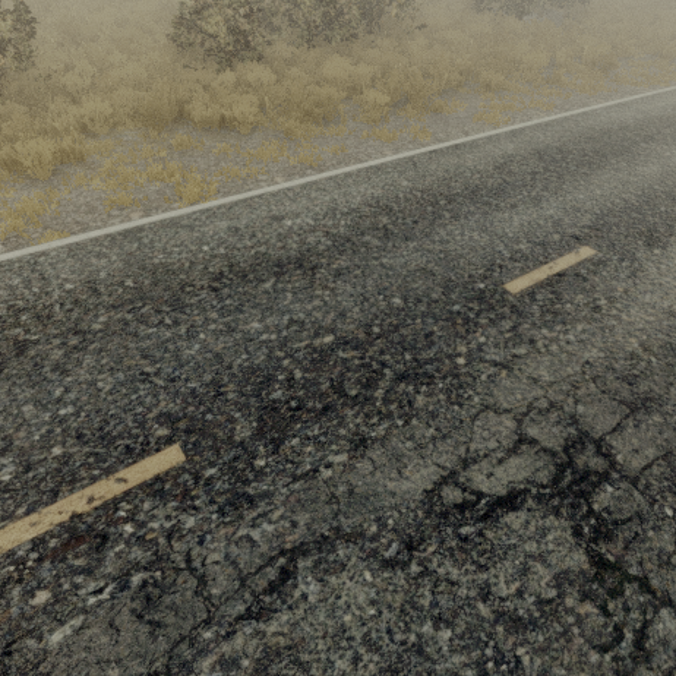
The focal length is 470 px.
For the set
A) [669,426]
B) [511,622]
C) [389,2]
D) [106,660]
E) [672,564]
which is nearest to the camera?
[106,660]

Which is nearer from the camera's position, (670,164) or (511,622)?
(511,622)

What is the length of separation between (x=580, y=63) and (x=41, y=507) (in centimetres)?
1765

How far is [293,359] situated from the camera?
4.57 metres

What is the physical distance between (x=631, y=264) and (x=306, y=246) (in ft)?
14.1

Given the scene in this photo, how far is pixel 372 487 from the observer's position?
3.72 metres

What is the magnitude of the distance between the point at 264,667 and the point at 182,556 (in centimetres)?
88

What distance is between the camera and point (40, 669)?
2.72 meters

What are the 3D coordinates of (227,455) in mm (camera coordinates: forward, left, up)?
(3778, 900, -951)

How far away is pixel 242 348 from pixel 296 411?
0.92m

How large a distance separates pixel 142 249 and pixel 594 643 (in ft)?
18.9

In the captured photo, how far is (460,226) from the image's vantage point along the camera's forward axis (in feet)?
21.7

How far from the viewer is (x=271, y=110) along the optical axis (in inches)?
375

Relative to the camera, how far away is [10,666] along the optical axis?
2708 millimetres

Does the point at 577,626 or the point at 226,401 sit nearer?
the point at 577,626

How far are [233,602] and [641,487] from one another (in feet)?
11.1

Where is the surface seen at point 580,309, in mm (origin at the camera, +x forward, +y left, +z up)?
(5539, -2812, 336)

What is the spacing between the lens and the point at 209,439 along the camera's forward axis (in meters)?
3.86

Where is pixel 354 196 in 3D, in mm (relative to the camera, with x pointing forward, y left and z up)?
(7066, -243, 2142)

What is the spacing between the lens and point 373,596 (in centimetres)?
320

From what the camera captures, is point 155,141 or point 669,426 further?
point 155,141

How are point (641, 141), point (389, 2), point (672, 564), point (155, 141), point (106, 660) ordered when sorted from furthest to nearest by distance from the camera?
point (389, 2) > point (641, 141) > point (155, 141) > point (672, 564) > point (106, 660)

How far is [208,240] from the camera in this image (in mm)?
5937
